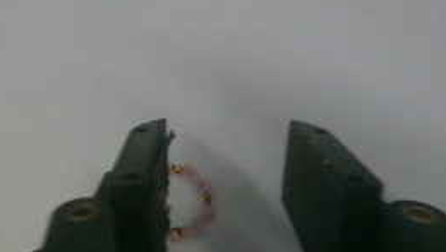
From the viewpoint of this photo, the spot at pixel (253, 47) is 15.5 centimetres away.
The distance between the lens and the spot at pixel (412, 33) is 15.5 centimetres.
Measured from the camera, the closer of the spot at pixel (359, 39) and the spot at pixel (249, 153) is the spot at pixel (249, 153).
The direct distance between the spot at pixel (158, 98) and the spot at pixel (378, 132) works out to 8.1 centimetres.
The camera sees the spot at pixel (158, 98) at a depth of 14.5 centimetres.
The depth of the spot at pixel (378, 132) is 13.4 centimetres.
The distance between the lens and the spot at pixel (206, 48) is 15.6 centimetres.
